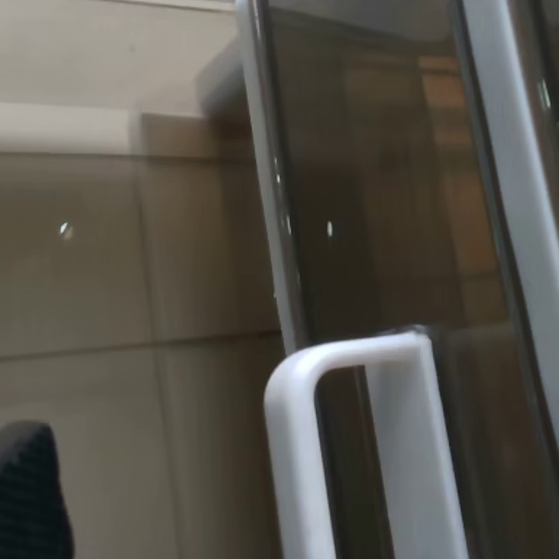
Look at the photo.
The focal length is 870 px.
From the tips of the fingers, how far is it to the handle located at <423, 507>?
Around 0.066 metres to the handle located at <423, 507>.

